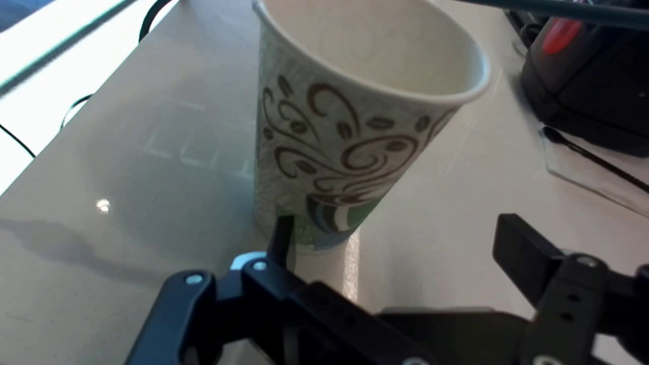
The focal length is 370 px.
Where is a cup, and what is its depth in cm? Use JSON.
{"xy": [375, 66], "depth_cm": 18.0}
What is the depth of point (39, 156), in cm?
19.2
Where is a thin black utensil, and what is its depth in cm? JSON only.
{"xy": [550, 132], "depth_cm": 35.5}
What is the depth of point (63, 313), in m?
0.149
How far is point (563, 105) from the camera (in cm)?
35.6
